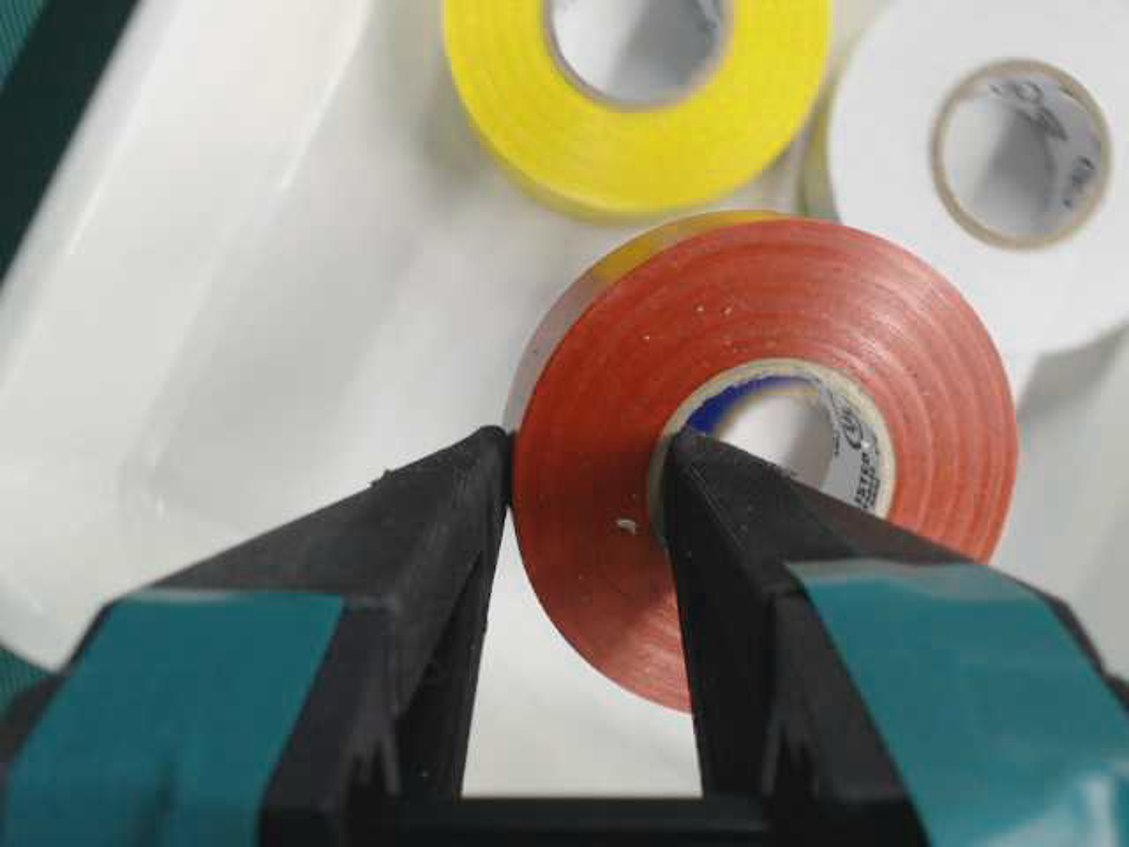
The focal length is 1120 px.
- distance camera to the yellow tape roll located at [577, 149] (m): 0.214
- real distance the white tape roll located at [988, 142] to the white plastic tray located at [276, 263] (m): 0.150
